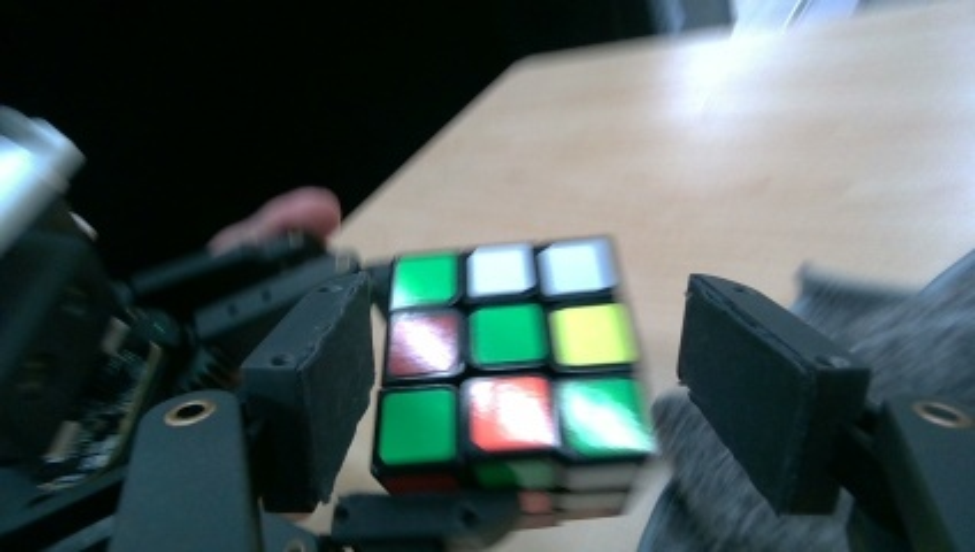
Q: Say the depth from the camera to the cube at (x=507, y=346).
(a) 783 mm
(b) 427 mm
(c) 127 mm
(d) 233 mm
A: (c)
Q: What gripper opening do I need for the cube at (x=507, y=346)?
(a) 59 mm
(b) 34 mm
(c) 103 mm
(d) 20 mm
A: (d)
